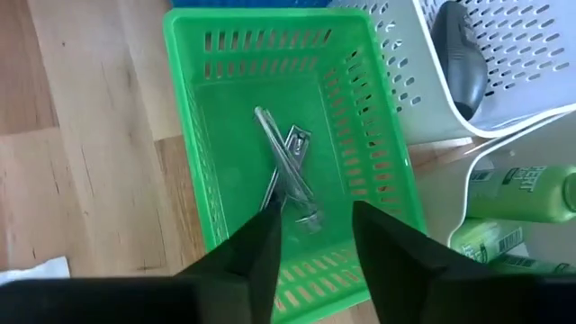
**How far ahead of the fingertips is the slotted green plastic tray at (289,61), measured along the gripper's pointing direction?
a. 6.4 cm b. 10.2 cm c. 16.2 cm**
b

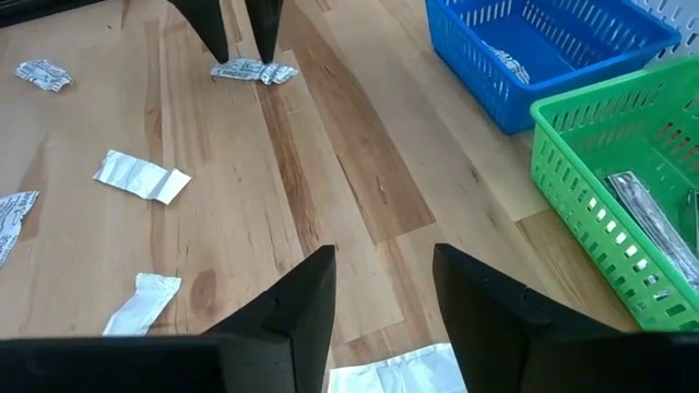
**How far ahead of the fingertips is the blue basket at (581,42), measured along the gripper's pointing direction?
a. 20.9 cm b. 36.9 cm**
a

